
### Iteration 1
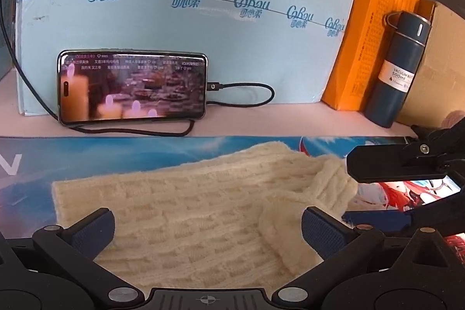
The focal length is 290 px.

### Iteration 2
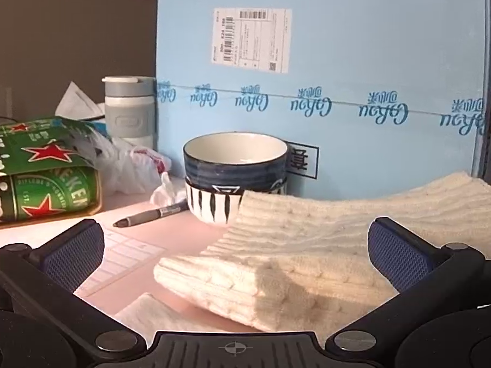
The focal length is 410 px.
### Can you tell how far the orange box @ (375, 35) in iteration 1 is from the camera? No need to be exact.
About 43 centimetres.

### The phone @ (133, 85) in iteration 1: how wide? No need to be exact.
About 7 centimetres.

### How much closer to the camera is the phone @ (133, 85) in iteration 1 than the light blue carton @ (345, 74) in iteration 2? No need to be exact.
12 centimetres.

